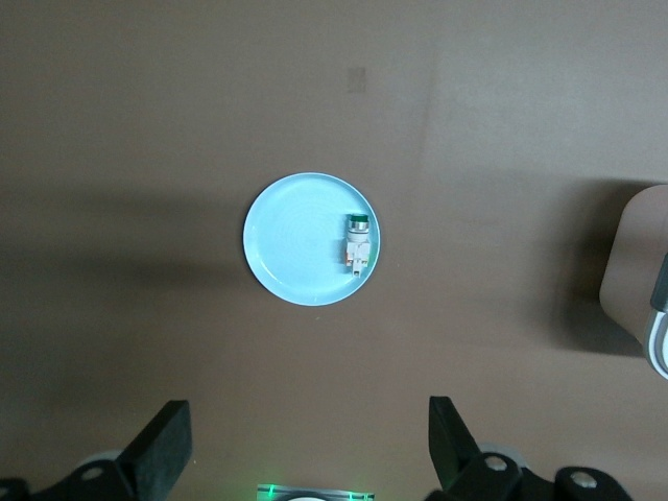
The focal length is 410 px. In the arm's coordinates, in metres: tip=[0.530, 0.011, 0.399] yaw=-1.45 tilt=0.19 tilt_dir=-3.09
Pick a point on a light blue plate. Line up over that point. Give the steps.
Light blue plate: at (295, 227)
Where the gripper would land: (333, 220)
Error right in the picture ≈ -0.052 m
Error up in the picture ≈ -0.009 m
Picture right, in the arm's axes = (cos(yaw), sin(yaw)) = (cos(-1.45), sin(-1.45)) = (0.121, -0.993)
Picture up, in the arm's axes = (-sin(yaw), cos(yaw)) = (0.993, 0.121)
Move = error right × picture right + error up × picture up = -0.052 × (0.121, -0.993) + (-0.009) × (0.993, 0.121) = (-0.015, 0.051) m
New position = tip + move = (0.530, 0.011) + (-0.015, 0.051) = (0.515, 0.062) m
Distance to move = √((-0.015)² + 0.051²) = 0.053 m
Lined up to begin with (within 0.02 m)? 0.053 ≥ 0.02, so no
